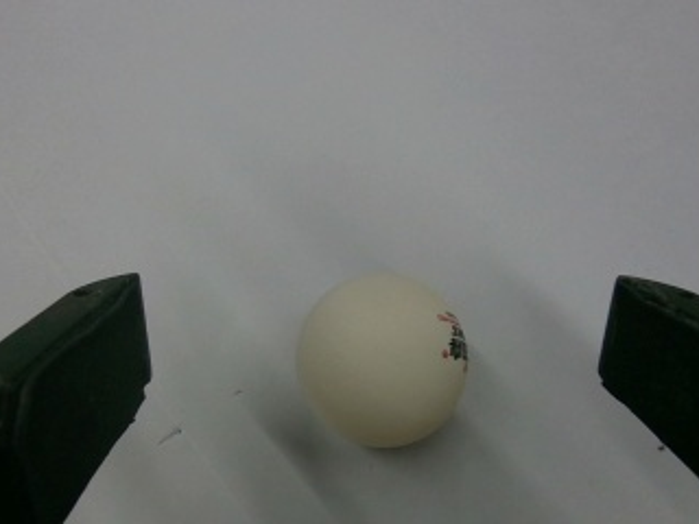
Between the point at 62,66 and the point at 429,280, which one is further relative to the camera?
the point at 62,66

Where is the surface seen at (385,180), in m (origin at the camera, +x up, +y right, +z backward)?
(0.027, 0.012, -0.158)

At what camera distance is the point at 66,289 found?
0.13 metres

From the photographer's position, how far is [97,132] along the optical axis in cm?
15.8

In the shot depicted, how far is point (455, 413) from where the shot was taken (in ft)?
0.41

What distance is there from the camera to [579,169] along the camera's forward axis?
0.17 metres

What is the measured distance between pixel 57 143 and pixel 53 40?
5.3 centimetres

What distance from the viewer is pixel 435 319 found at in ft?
0.33

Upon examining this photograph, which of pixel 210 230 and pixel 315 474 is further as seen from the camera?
pixel 210 230

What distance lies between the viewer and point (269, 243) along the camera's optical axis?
14.4cm

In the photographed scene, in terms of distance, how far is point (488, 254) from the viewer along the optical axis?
14.9 cm

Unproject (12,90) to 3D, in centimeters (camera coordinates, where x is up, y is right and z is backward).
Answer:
(6.1, -12.0, -16.3)

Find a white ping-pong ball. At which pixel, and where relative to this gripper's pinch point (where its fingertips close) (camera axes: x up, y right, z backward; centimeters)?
[385,361], offset (-1.4, 0.2, 1.7)

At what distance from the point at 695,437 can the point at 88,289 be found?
0.10m

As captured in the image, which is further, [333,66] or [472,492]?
[333,66]

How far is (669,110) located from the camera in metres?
0.18

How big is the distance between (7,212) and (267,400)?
0.10 metres

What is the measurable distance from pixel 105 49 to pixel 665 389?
0.20 meters
